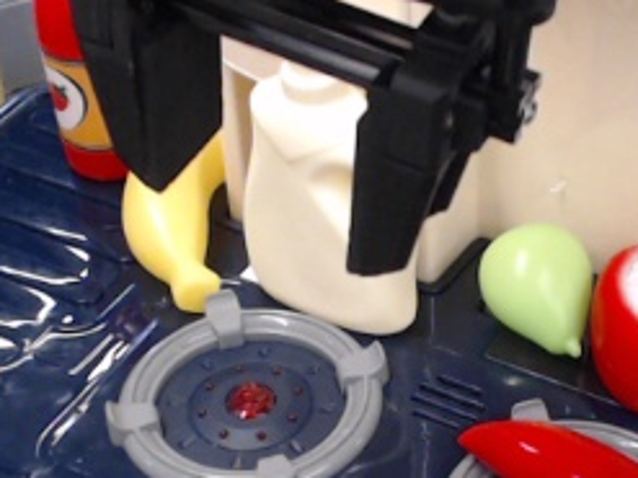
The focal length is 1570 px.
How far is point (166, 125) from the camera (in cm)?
32.5
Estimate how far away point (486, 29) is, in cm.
27.8
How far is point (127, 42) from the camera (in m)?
0.30
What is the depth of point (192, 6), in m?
0.29
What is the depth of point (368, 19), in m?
0.29
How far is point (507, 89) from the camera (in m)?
0.28
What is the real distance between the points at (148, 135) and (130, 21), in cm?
3.0
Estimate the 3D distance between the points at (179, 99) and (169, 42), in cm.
1.6
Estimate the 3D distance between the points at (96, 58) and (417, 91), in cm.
7.0
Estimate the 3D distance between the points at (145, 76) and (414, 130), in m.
0.06
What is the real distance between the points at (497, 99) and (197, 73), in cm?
8.2
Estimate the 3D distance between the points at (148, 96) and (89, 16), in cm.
2.3
